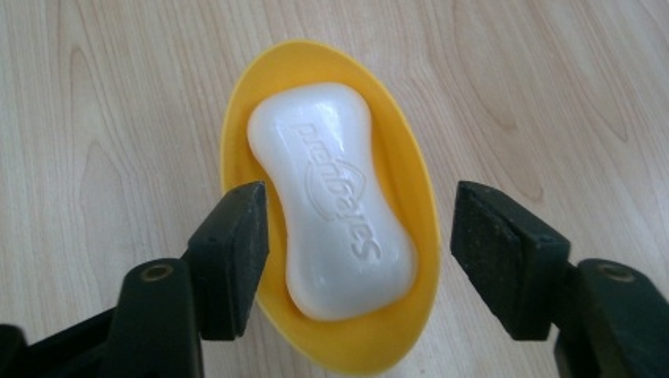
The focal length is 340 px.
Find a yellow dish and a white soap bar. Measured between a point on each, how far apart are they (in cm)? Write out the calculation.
Yellow dish: at (355, 345), depth ≈ 12.5 cm
White soap bar: at (352, 254), depth ≈ 12.1 cm
Offset across the image ≈ 3.4 cm
Depth offset = 12.5 − 12.1 = 0.4 cm
Straight-line distance = √(offset across the image² + depth offset²) = √(3.4² + 0.4²) = 3.4 cm
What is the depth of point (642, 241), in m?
0.184
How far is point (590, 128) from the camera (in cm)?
19.6
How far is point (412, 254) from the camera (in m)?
0.129
